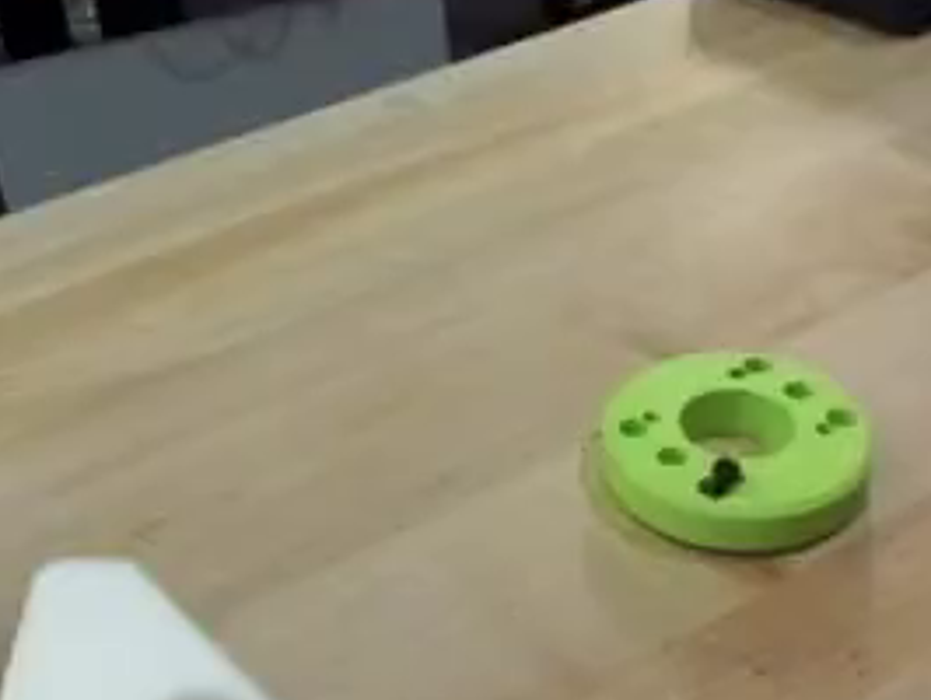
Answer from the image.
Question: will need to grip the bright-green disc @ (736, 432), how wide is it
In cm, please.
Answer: 9

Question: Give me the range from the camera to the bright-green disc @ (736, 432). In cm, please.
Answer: 45

